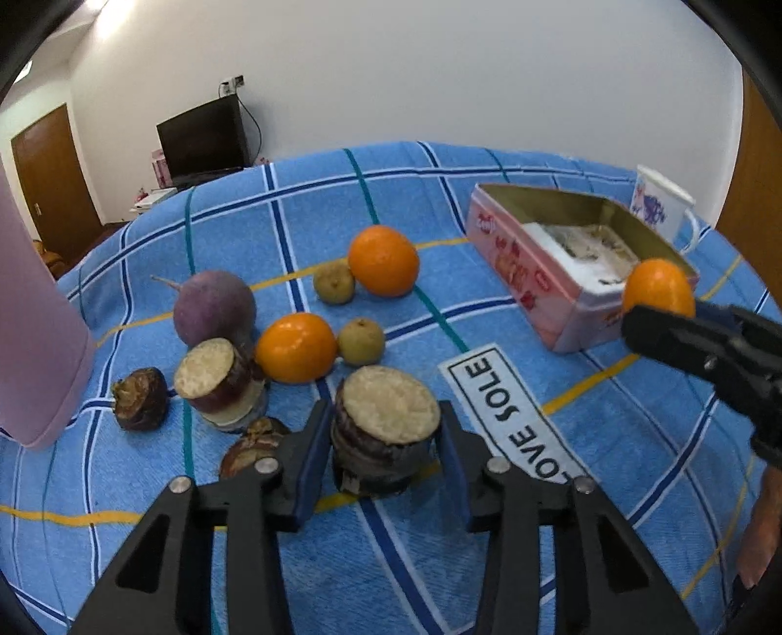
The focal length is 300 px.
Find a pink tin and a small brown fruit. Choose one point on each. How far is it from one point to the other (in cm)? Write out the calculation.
Pink tin: at (568, 296), depth: about 14.2 cm
Small brown fruit: at (332, 279), depth: about 18.2 cm
Gap across the image: about 13.5 cm
Depth gap = 18.2 - 14.2 = 4.0 cm
Total distance = sqrt(gap across the image^2 + depth gap^2) = sqrt(13.5^2 + 4.0^2) = 14.1 cm
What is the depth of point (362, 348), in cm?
14.9
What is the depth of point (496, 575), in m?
0.044
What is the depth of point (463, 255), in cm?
23.2
